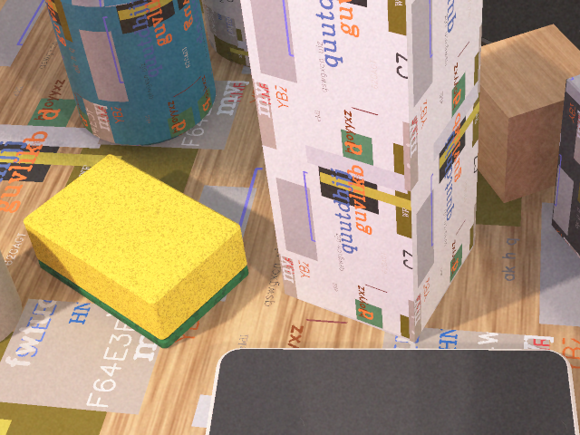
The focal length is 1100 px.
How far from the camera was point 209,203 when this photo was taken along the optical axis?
0.596 meters

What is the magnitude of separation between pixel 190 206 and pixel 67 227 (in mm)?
61

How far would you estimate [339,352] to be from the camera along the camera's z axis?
1.657 ft

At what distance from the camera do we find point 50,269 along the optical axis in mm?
565

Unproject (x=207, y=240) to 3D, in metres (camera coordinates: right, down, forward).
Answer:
(-0.040, 0.011, 0.525)

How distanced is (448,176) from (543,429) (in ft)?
0.380

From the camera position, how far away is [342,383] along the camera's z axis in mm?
492

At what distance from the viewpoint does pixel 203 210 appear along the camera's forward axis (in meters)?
0.540

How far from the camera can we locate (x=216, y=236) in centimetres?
52.6

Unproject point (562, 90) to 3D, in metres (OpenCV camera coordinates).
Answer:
(0.135, -0.063, 0.545)

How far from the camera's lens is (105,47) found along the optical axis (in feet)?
1.905

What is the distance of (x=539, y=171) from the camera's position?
56.8 cm

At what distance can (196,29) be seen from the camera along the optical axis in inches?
23.86

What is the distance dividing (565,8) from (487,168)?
0.510 feet

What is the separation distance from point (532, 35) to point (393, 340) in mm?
184

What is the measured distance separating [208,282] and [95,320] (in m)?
0.062

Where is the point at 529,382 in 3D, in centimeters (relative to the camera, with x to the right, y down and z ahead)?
(10.6, 7.3, 48.3)

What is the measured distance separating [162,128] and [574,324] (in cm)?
25.3
